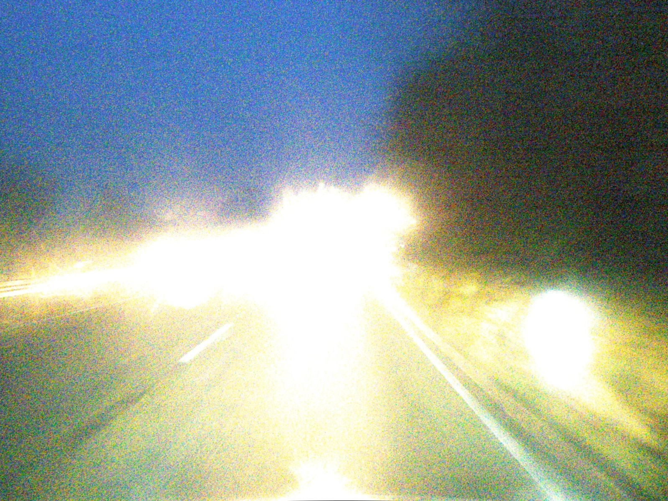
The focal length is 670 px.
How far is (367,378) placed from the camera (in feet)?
26.0

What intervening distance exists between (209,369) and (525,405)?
12.4ft

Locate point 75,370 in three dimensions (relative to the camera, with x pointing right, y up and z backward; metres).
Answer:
(-3.10, -1.37, -8.12)

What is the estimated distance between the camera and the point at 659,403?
5.37 metres

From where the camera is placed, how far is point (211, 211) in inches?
994

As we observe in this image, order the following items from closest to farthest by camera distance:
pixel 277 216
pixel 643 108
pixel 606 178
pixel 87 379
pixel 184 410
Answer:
pixel 184 410 < pixel 87 379 < pixel 643 108 < pixel 606 178 < pixel 277 216

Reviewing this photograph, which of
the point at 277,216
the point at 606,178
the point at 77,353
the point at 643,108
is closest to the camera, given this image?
the point at 77,353

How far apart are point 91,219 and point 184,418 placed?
19.7m

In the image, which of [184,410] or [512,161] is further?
[512,161]

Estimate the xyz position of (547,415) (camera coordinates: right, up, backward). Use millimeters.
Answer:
(2035, -1500, -6413)

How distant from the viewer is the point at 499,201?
19.5 meters

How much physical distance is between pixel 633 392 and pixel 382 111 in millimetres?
38584

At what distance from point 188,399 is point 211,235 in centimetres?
1913

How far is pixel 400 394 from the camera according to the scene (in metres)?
7.03

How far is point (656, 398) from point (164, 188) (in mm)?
21664

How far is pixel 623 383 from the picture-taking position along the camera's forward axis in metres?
6.43

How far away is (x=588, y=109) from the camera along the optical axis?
12.9 metres

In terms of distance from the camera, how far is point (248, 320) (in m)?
13.7

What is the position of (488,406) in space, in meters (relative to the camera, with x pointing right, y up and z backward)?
(1.53, -1.48, -6.68)

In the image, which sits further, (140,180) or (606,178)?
(140,180)

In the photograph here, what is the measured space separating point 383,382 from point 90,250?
1909cm

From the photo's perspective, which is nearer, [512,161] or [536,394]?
[536,394]

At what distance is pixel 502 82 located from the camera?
15838mm
